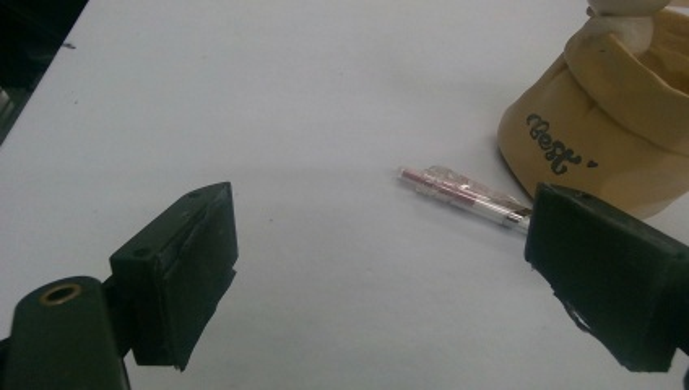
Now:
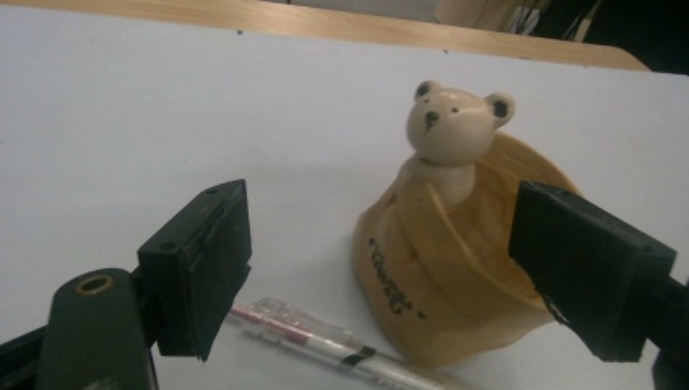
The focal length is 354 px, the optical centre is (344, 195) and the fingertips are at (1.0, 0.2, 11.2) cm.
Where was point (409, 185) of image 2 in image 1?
[585, 44]
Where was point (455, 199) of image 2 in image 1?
[637, 48]
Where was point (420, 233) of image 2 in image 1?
[598, 86]
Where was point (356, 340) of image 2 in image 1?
[517, 202]
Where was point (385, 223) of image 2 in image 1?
[551, 92]
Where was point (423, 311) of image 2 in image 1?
[594, 159]
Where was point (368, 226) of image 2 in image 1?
[523, 109]
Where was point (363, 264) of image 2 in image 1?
[515, 145]
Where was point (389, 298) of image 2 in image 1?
[552, 161]
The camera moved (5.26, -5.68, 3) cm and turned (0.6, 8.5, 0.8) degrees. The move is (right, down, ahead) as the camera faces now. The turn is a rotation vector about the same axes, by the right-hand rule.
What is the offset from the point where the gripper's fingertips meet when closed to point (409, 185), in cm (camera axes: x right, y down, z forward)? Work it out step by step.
Match in image 1: (585, 44)
Lens distortion: small
Without the rotation = (585, 44) rotated by (-0.6, -8.5, -0.8) degrees = (512, 58)
Parallax in y = 58 - 185 = -127 px
Pixels from centre = 58 - 195 = -137 px
Depth = (focal length * move down - pixels from centre * move ahead) / parallax = (354 * (-5.68) - (-137) * 3) / (-127) = (-2010.72 - (-411)) / (-127) = -1599.72 / (-127) = 12.6 cm
Right of the camera = (x - centre x) * depth / focal length = (409 - 344) * 12.6 / 354 = 2.3 cm
Down from the camera = (y - centre y) * depth / focal length = (185 - 195) * 12.6 / 354 = -0.4 cm
Offset = (right, down, depth) - fingertips = (2.3, -0.4, 12.6) - (1.0, 0.2, 11.2) = (1.3, -0.6, 1.4) cm
Between the fingers? no
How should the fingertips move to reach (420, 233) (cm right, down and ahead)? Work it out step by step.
Match in image 1: (598, 86)
Lens distortion: small
Without the rotation = (598, 86) rotated by (-0.6, -8.5, -0.8) degrees = (524, 96)
Parallax in y = 96 - 233 = -137 px
Pixels from centre = 96 - 195 = -99 px
Depth = (focal length * move down - pixels from centre * move ahead) / parallax = (354 * (-5.68) - (-99) * 3) / (-137) = (-2010.72 - (-297)) / (-137) = -1713.72 / (-137) = 12.5 cm
Right of the camera = (x - centre x) * depth / focal length = (420 - 344) * 12.5 / 354 = 2.7 cm
Down from the camera = (y - centre y) * depth / focal length = (233 - 195) * 12.5 / 354 = 1.3 cm
Offset = (right, down, depth) - fingertips = (2.7, 1.3, 12.5) - (1.0, 0.2, 11.2) = (1.7, 1.1, 1.3) cm
Between the fingers? maybe
